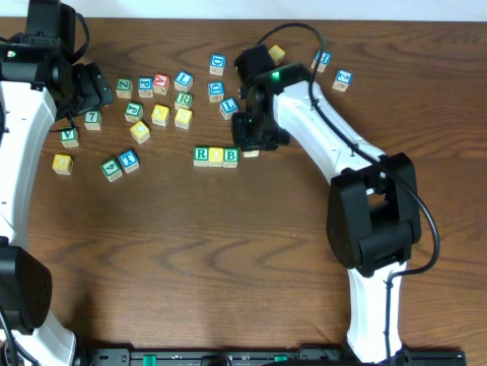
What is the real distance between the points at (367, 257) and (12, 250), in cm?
38.8
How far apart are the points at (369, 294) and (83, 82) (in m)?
0.496
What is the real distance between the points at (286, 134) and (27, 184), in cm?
50.2
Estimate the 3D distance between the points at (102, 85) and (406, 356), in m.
0.605
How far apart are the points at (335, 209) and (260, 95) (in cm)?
21.5
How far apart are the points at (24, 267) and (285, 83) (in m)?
0.422
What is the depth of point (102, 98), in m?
0.717
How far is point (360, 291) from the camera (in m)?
0.603
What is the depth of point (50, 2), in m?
0.566
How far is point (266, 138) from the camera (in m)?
0.813
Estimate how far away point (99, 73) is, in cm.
72.2
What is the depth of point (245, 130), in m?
0.836
